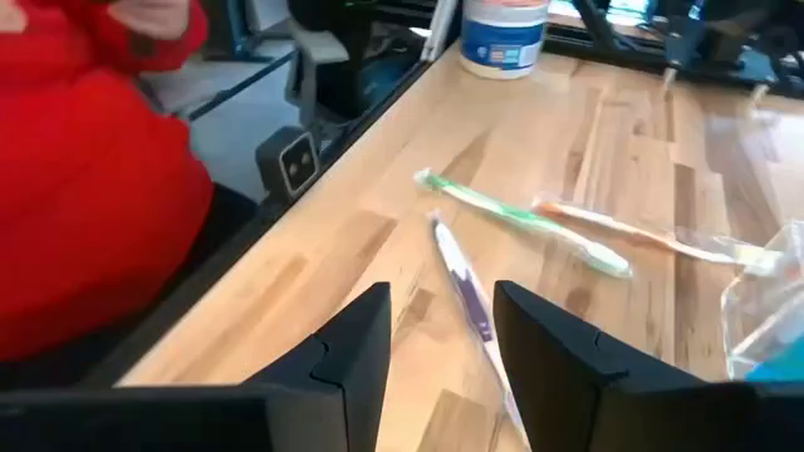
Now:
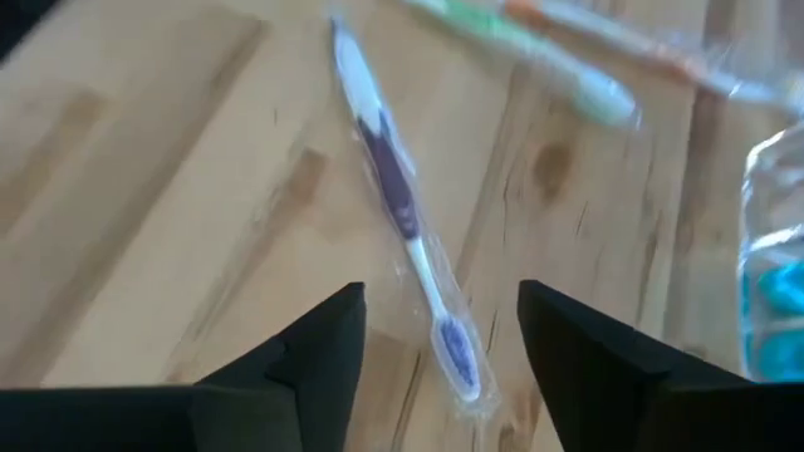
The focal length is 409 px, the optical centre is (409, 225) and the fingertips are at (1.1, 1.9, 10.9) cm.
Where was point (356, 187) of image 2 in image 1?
[452, 310]
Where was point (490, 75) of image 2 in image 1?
[531, 247]
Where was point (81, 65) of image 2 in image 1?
[294, 242]
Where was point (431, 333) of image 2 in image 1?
[505, 400]
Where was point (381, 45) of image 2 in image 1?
[463, 232]
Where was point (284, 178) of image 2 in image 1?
[406, 305]
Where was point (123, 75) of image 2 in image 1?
[316, 247]
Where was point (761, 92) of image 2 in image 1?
[723, 257]
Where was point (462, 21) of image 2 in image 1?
[512, 217]
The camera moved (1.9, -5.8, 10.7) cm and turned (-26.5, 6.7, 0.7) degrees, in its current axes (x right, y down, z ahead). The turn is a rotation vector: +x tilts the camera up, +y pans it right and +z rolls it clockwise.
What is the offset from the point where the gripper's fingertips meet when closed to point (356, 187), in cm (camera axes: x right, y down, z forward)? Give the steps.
In image 1: (452, 310)
Lens distortion: small
With the camera's turn undone = (452, 310) rotated by (26.5, -6.7, -0.7) degrees = (403, 117)
Disparity in y = 117 − 187 = -70 px
Pixels from centre = 117 − 225 = -108 px
Depth = (focal length × move down − pixels from centre × move ahead) ÷ disparity = (409 × (-5.8) − (-108) × 10.7) ÷ (-70) = (-2372.2 − (-1155.6)) ÷ (-70) = -1216.6 ÷ (-70) = 17.4 cm
Right of the camera = (x − centre x) × depth ÷ focal length = (356 − 409) × 17.4 ÷ 409 = -2.3 cm
Down from the camera = (y − centre y) × depth ÷ focal length = (187 − 225) × 17.4 ÷ 409 = -1.6 cm
From the fingertips = (right, down, depth) − fingertips = (-2.3, -1.6, 17.4) − (1.1, 1.9, 10.9) = (-3.4, -3.5, 6.5) cm
Between the fingers? no
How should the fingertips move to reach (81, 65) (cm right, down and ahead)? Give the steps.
In image 1: (294, 242)
Lens distortion: small
With the camera's turn undone = (294, 242) rotated by (26.5, -6.7, -0.7) degrees = (224, 40)
Disparity in x = 224 − 81 = 143 px
Pixels from centre = 224 − 409 = -185 px
Depth = (focal length × move right − pixels from centre × move ahead) ÷ disparity = (409 × 1.9 − (-185) × 10.7) ÷ 143 = (777.1 − (-1979.5)) ÷ 143 = 2756.6 ÷ 143 = 19.3 cm
Right of the camera ≈ -15.8 cm
Down from the camera ≈ -7.7 cm
From the fingertips = (right, down, depth) − fingertips = (-15.8, -7.7, 19.3) − (1.1, 1.9, 10.9) = (-16.9, -9.6, 8.4) cm
Between the fingers? no
